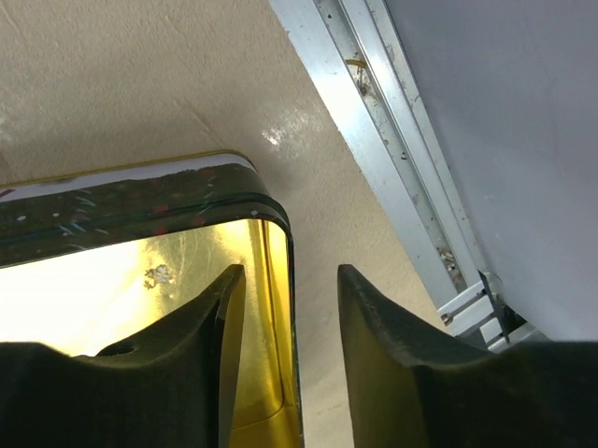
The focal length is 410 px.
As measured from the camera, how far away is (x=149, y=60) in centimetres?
13.9

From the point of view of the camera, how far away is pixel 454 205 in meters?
0.253

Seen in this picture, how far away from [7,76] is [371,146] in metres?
0.150

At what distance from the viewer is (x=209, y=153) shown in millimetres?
160

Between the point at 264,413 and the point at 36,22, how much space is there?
0.211m

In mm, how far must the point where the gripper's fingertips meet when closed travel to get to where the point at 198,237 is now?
48

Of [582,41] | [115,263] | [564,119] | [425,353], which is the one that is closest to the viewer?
[425,353]

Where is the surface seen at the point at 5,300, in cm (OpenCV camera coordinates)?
(-11.9, 3.1, 16.0)

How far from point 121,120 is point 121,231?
5.2 centimetres

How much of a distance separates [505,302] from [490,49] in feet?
0.720

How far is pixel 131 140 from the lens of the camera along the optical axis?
149mm

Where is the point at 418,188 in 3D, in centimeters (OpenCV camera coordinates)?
(6.8, -2.0, 23.2)

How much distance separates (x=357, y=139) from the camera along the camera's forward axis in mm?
197

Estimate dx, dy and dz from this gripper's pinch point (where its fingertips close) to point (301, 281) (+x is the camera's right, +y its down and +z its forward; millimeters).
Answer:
(4, 12, 57)

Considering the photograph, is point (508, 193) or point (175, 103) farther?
point (508, 193)

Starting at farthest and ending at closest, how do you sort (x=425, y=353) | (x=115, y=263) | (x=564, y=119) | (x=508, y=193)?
(x=508, y=193) > (x=115, y=263) > (x=564, y=119) > (x=425, y=353)

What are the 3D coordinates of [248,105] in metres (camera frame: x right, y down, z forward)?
(-0.020, -0.045, 0.157)

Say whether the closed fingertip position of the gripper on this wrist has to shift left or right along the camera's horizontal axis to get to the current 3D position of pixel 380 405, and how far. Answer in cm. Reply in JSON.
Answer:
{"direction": "right", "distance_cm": 1.8}

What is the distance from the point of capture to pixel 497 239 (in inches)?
10.00

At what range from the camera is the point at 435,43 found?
0.175 meters

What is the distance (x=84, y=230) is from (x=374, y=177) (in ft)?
0.466

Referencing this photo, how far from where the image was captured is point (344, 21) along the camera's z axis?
17.1 centimetres

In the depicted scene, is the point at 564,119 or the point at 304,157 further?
the point at 304,157

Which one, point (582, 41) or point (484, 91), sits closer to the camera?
point (582, 41)

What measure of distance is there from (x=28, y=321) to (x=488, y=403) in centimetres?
18.6

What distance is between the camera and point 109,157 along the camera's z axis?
0.492 ft

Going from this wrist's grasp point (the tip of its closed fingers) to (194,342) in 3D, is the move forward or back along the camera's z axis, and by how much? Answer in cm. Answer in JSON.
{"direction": "back", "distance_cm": 7.2}
